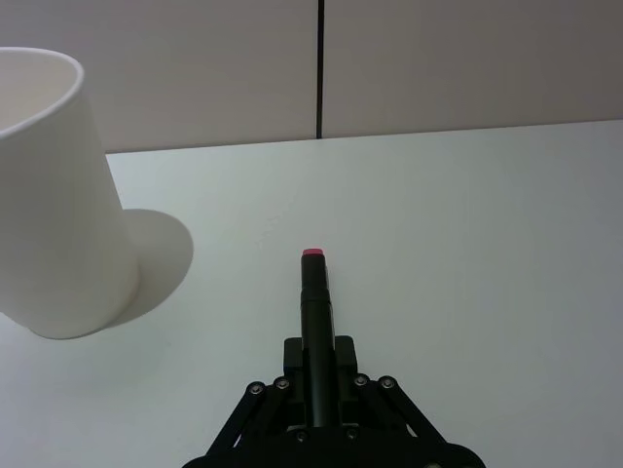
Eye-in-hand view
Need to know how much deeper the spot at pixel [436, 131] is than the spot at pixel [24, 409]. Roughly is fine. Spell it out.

fifteen centimetres

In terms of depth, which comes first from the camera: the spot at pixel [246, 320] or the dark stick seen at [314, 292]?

the dark stick seen at [314, 292]

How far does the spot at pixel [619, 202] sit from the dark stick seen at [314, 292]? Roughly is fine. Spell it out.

twenty-six centimetres

